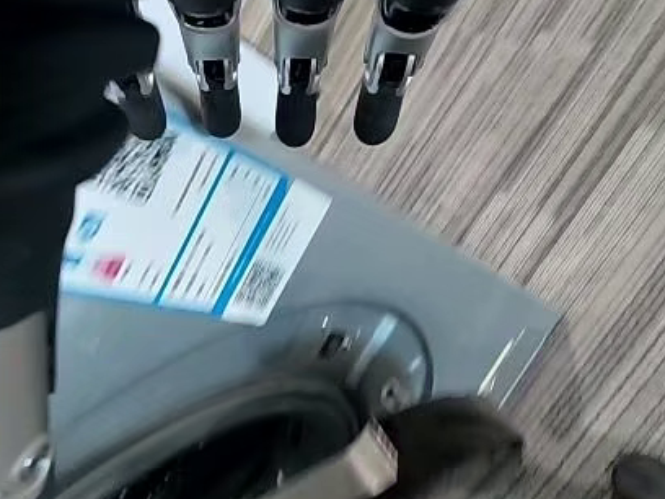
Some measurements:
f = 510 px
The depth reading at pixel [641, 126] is 26.0 in.
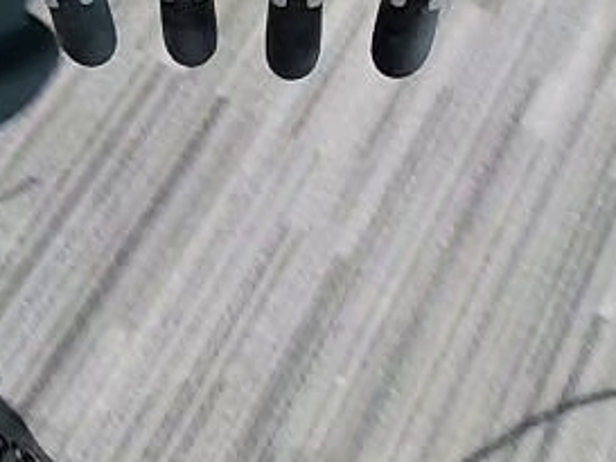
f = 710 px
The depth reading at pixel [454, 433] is 26.0 in.
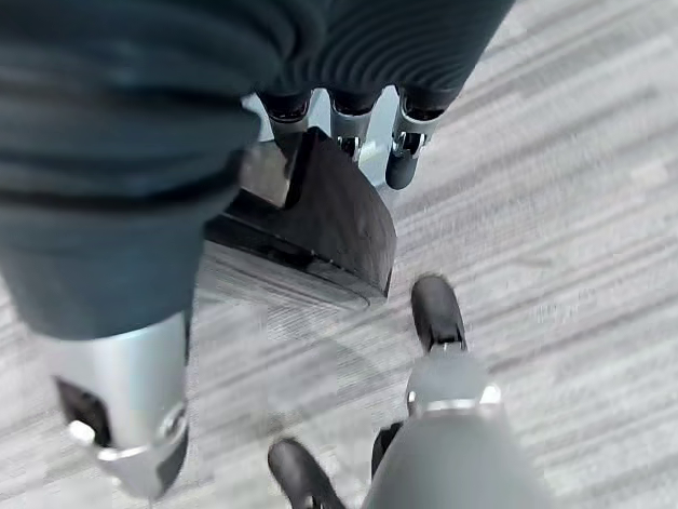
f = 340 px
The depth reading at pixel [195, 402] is 24.0 in.
